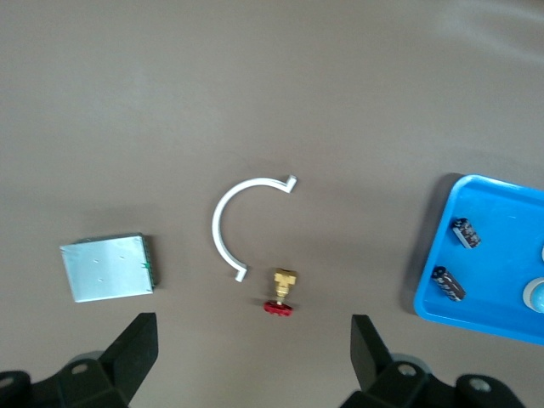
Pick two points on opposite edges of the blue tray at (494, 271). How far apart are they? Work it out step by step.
Physical size ≈ 26.2 cm
Opposite edges: (477, 330), (509, 184)
Size in the image = √((509 − 477)² + (330 − 184)²) = 149 px
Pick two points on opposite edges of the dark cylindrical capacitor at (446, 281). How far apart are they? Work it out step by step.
Physical size ≈ 7.0 cm
Opposite edges: (434, 267), (461, 299)
Size in the image = √((461 − 434)² + (299 − 267)²) = 42 px
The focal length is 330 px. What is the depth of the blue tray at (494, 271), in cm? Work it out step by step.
Depth = focal length × physical size / size in the image = 330 × 26.2 / 149 = 58.0 cm
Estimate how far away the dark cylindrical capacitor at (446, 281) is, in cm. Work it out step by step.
Depth = focal length × physical size / size in the image = 330 × 7.0 / 42 = 55.0 cm
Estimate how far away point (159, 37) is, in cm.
51.0
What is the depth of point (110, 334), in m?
0.593
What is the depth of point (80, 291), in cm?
53.9
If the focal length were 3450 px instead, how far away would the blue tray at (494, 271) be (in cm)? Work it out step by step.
Depth = focal length × physical size / size in the image = 3450 × 26.2 / 149 = 606.6 cm
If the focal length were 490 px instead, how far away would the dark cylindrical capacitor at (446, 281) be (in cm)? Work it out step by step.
Depth = focal length × physical size / size in the image = 490 × 7.0 / 42 = 81.7 cm
